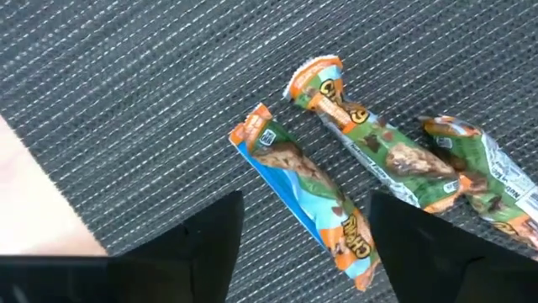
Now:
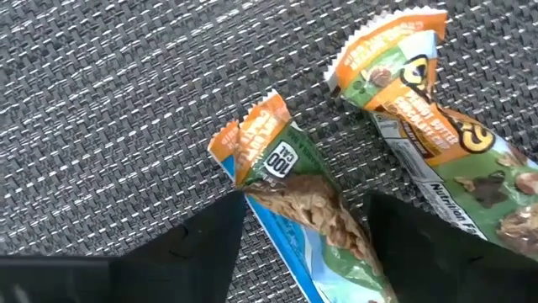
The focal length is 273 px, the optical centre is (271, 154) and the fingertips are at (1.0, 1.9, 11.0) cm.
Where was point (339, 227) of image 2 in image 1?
[303, 166]
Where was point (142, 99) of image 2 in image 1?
[186, 118]
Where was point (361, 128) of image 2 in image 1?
[312, 119]
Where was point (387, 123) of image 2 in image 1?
[321, 114]
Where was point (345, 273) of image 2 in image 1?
[312, 191]
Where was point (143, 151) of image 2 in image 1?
[189, 147]
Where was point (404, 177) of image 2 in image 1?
[341, 145]
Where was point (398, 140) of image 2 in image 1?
[328, 123]
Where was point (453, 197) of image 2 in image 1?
[361, 150]
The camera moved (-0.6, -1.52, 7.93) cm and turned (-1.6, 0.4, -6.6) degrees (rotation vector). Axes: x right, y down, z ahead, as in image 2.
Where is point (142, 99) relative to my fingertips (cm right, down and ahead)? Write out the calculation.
In image 1: (186, 118)
Lens distortion: small
Without the rotation = (186, 118) rotated by (1.6, -0.4, 6.6) degrees = (189, 100)
Shift in x = 189 − 142 = 47 px
Pixels from centre = 189 − 271 = -82 px
Depth = (focal length × move right − pixels from centre × move ahead) ÷ shift = (273 × (-0.6) − (-82) × 7.93) ÷ 47 = (-163.8 − (-650.26)) ÷ 47 = 486.46 ÷ 47 = 10.4 cm
Right of the camera = (x − centre x) × depth ÷ focal length = (142 − 271) × 10.4 ÷ 273 = -4.9 cm
Down from the camera = (y − centre y) × depth ÷ focal length = (99 − 154) × 10.4 ÷ 273 = -2.1 cm
From the fingertips = (right, down, depth) − fingertips = (-4.9, -2.1, 10.4) − (1.0, 1.9, 11.0) = (-5.9, -4.0, -0.6) cm
Between the fingers? no
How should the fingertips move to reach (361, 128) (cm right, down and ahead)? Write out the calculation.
In image 1: (312, 119)
Lens distortion: small
Without the rotation = (312, 119) rotated by (1.6, -0.4, 6.6) degrees = (314, 116)
Shift in x = 314 − 361 = -47 px
Pixels from centre = 314 − 271 = 43 px
Depth = (focal length × move right − pixels from centre × move ahead) ÷ shift = (273 × (-0.6) − 43 × 7.93) ÷ (-47) = (-163.8 − 340.99) ÷ (-47) = -504.79 ÷ (-47) = 10.7 cm
Right of the camera = (x − centre x) × depth ÷ focal length = (361 − 271) × 10.7 ÷ 273 = 3.5 cm
Down from the camera = (y − centre y) × depth ÷ focal length = (128 − 154) × 10.7 ÷ 273 = -1.0 cm
From the fingertips = (right, down, depth) − fingertips = (3.5, -1.0, 10.7) − (1.0, 1.9, 11.0) = (2.5, -2.9, -0.3) cm
Between the fingers? no
